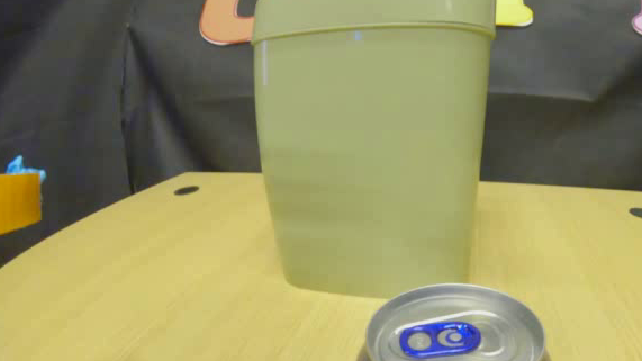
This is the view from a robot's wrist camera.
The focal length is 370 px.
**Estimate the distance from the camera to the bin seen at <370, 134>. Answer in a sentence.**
Relative to the camera, the bin seen at <370, 134> sits at a depth of 27.4 cm.

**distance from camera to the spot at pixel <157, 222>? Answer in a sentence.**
The distance from the camera to the spot at pixel <157, 222> is 59.8 cm.

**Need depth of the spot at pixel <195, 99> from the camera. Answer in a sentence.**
Measured from the camera, the spot at pixel <195, 99> is 89.7 cm away.

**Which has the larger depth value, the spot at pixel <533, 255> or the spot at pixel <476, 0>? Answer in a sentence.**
Measured from the camera, the farther of the spot at pixel <533, 255> and the spot at pixel <476, 0> is the spot at pixel <533, 255>.

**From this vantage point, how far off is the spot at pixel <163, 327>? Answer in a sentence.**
The range from the camera to the spot at pixel <163, 327> is 29.2 cm.

